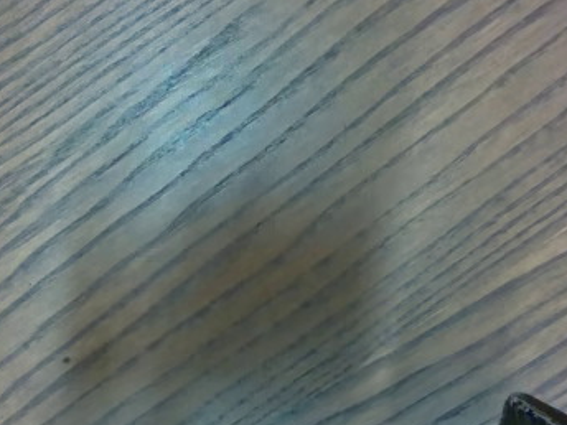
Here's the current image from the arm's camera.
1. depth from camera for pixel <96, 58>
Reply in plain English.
From where the picture was taken, pixel <96, 58> is about 170 millimetres away.
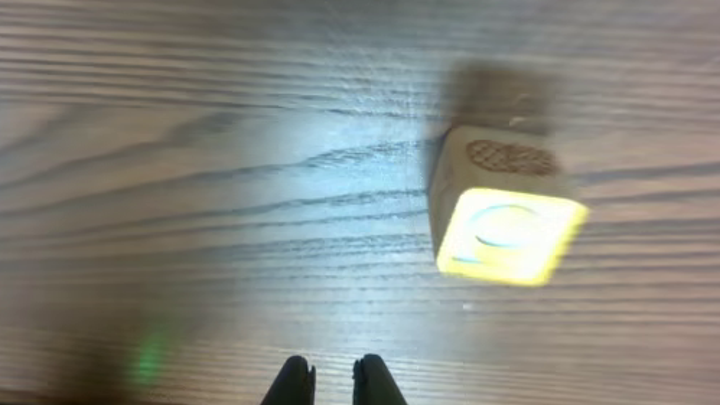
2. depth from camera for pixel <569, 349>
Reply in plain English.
From where the picture was taken, pixel <569, 349> is about 210 millimetres away.
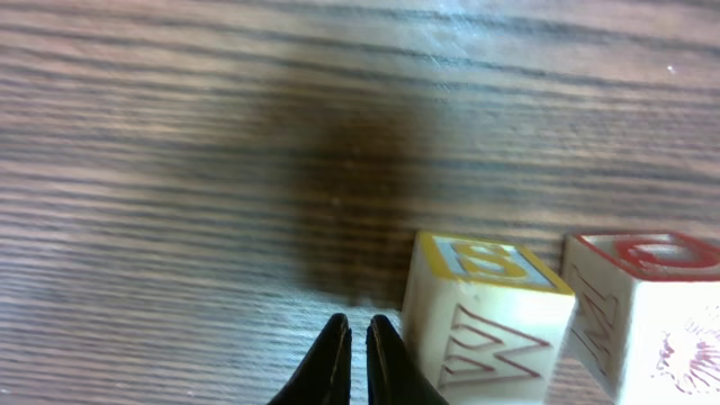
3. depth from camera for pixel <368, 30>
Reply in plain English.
From where the picture was taken, pixel <368, 30> is about 89 millimetres away.
